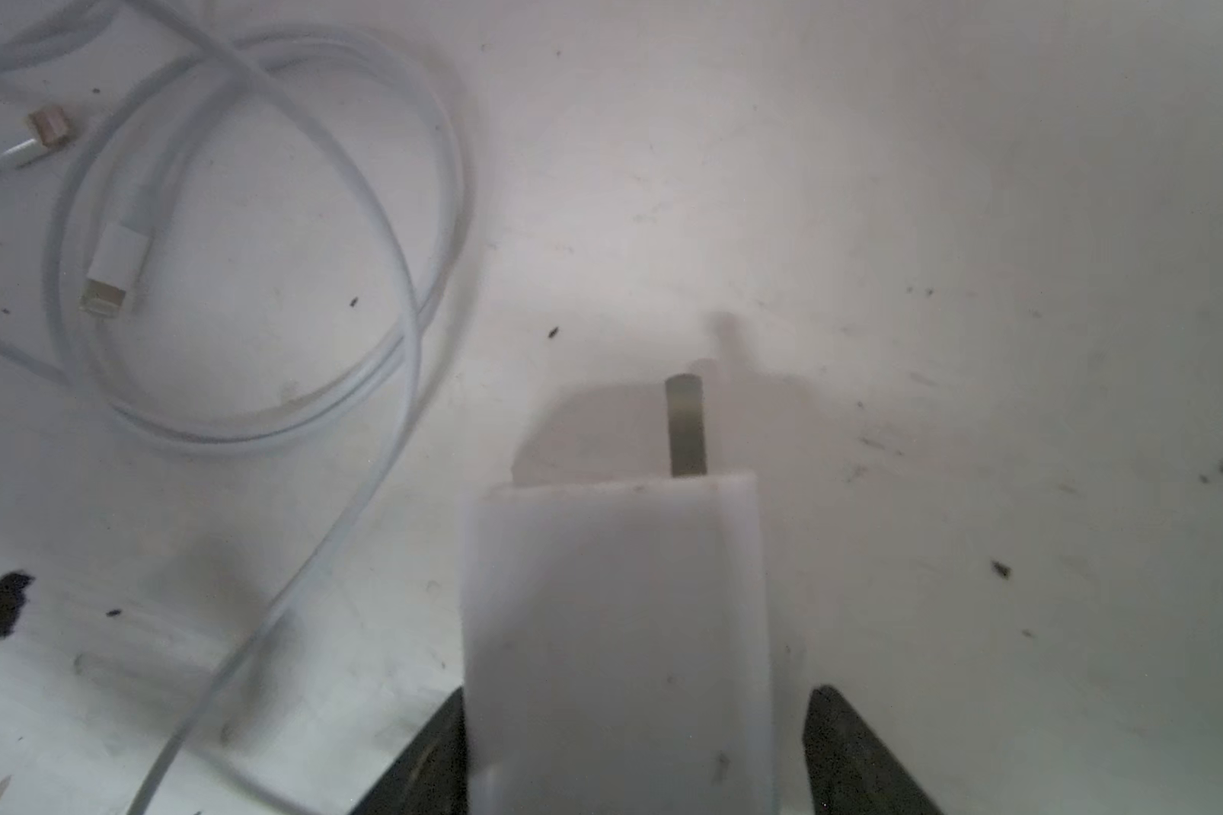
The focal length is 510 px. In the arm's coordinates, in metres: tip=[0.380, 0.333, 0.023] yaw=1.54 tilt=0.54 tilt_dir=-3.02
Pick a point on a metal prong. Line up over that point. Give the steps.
Metal prong: at (681, 387)
Spot straight below the gripper: (641, 712)
Gap right in the image ≈ 0.008 m
Gap up in the image ≈ 0.057 m
Image right, in the arm's axes = (cos(yaw), sin(yaw)) = (cos(1.54), sin(1.54)) = (0.031, 1.000)
Image up, in the arm's axes = (-sin(yaw), cos(yaw)) = (-1.000, 0.031)
Move = gap right · image right + gap up · image up = 0.008 · (0.031, 1.000) + 0.057 · (-1.000, 0.031) = (-0.057, 0.010) m
New position = tip + move = (0.380, 0.333) + (-0.057, 0.010) = (0.323, 0.343) m
Length of the move = √((-0.057)² + 0.010²) = 0.058 m
Lined up before moving (within 0.02 m)? 0.058 ≥ 0.02, so no
